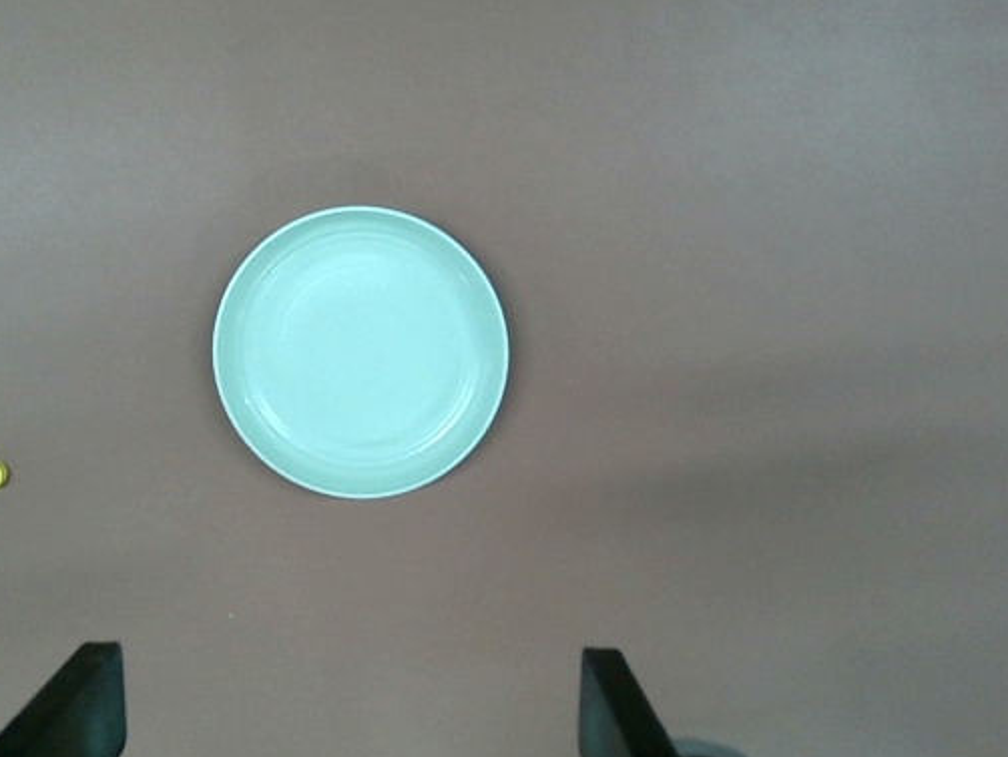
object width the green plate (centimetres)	20.1
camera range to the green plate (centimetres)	54.4
